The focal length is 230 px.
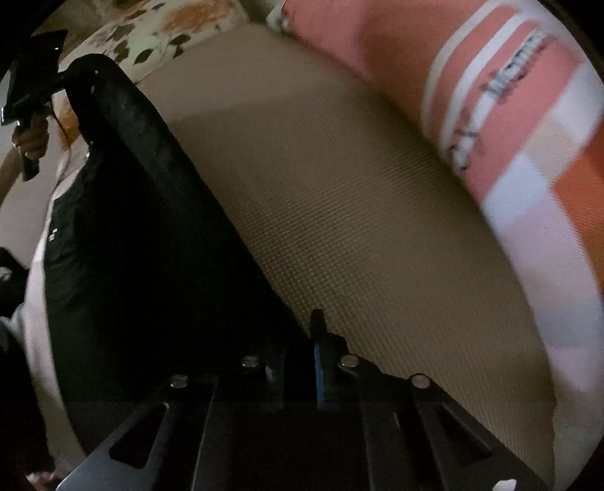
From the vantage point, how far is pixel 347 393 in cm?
6.5

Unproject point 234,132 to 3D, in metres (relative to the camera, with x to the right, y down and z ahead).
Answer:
(-0.061, -0.115, 0.190)

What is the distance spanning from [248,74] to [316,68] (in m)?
0.09

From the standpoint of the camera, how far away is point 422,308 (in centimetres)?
12.6

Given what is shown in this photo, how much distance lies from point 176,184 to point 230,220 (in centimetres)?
5.4

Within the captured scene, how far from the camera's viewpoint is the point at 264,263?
149mm

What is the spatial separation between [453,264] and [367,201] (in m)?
0.07

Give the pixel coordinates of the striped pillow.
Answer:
(529,151)

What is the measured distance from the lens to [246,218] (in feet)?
0.53

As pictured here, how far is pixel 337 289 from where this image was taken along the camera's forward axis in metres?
0.14

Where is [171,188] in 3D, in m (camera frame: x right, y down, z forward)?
(-0.098, -0.052, 0.153)

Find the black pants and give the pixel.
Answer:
(151,242)

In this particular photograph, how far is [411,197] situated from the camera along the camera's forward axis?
0.15m

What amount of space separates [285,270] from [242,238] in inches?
1.51

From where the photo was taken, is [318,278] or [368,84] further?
[368,84]

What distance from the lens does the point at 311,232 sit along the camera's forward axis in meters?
0.15

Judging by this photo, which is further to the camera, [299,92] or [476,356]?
[299,92]

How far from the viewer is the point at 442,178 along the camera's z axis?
5.81 inches

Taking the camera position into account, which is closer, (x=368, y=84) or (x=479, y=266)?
(x=479, y=266)
